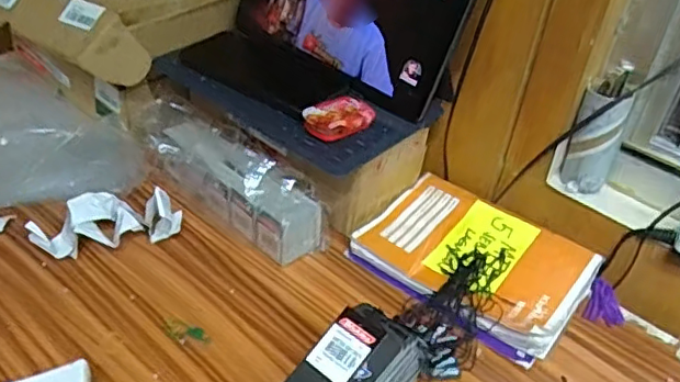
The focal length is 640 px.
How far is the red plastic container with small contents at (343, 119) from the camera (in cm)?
60.3
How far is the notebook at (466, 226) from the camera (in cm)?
62.4
